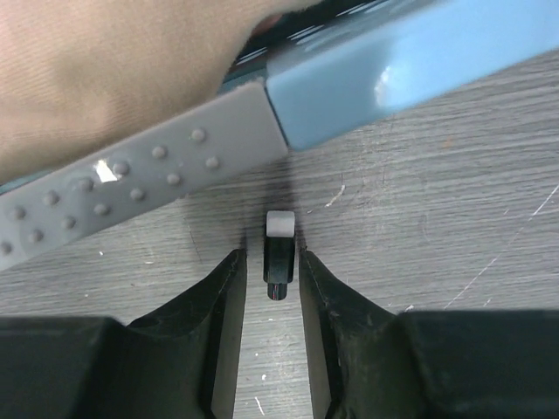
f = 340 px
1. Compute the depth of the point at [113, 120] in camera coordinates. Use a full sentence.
The distance from the camera to the point at [113, 120] is 60mm.
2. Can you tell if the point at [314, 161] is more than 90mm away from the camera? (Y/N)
Y.
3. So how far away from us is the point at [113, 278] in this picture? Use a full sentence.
The camera is separated from the point at [113, 278] by 159mm.
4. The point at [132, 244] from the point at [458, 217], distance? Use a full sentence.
Taking depth into account, the point at [132, 244] and the point at [458, 217] are 144mm apart.
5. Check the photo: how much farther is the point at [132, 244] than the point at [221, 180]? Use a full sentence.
The offset in depth of the point at [132, 244] relative to the point at [221, 180] is 101mm.
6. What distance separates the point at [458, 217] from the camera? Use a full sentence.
In camera coordinates, the point at [458, 217] has a depth of 148mm.
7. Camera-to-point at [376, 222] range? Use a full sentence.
The camera is separated from the point at [376, 222] by 148mm.
